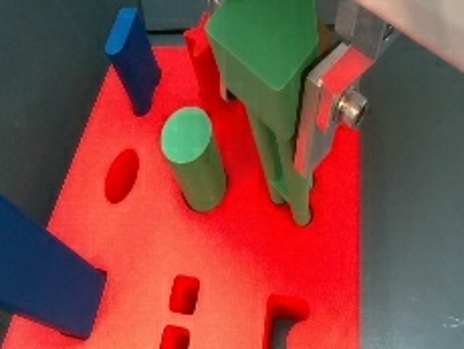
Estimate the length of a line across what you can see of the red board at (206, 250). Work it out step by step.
True size ≈ 22.4 cm
Edge pixels: (57, 207), (357, 294)
Size in the image = sqrt((357 - 57)^2 + (294 - 207)^2) = 312 px
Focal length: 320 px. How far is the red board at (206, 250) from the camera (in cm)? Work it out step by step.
Distance = focal length * true size / size in the image = 320 * 22.4 / 312 = 23.0 cm
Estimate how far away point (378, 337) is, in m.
0.228
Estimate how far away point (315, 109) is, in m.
0.111
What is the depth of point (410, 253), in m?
0.249
